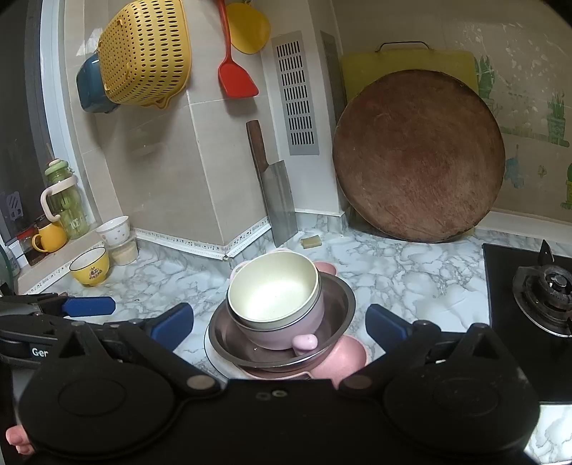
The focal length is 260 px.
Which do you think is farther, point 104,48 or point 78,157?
point 78,157

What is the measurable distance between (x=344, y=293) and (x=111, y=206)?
2.464ft

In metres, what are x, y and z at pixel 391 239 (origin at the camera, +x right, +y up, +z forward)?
(0.258, 0.010, 0.581)

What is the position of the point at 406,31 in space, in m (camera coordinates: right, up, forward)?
(0.291, 0.489, 0.416)

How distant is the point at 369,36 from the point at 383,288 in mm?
577

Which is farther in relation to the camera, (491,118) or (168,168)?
(168,168)

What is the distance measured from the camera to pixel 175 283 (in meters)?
0.570

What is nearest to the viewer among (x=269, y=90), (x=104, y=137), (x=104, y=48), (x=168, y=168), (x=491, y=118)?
(x=104, y=48)

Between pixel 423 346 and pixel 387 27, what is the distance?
27.00 inches

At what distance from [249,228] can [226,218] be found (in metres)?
0.077

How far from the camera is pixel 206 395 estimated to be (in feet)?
0.171

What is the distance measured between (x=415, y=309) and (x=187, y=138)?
486mm

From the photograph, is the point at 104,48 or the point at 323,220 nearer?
the point at 104,48

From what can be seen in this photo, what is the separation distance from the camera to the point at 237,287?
32.8 cm

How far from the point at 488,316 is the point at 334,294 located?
26.8 centimetres

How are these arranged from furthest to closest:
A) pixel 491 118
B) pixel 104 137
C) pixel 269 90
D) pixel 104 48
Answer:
1. pixel 104 137
2. pixel 269 90
3. pixel 491 118
4. pixel 104 48

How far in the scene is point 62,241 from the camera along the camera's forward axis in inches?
23.76

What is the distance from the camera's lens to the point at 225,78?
0.421m

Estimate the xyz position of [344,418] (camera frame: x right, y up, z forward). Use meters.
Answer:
(0.013, -0.036, 0.045)

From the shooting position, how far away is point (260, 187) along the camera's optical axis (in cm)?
59.0

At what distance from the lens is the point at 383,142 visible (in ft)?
1.550

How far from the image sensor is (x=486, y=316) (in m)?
0.322

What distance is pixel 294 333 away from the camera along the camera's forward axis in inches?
11.09
